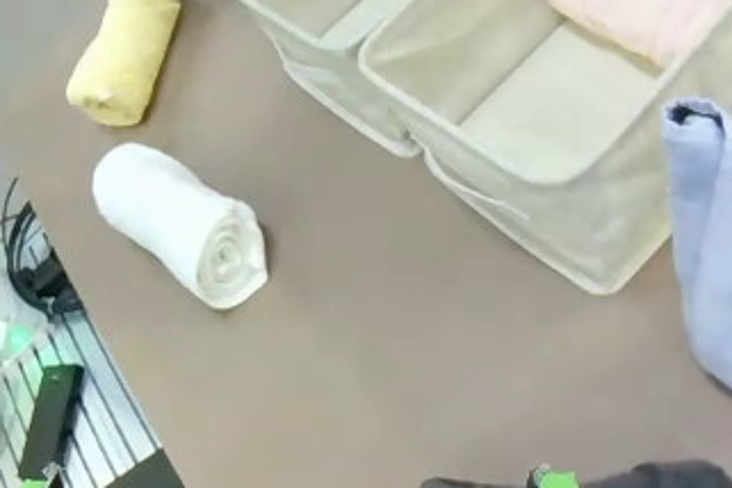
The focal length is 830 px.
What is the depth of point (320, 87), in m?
0.77
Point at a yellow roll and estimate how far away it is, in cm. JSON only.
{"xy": [112, 78], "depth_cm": 88.9}
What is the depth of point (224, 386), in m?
0.70
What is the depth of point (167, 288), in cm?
78.9
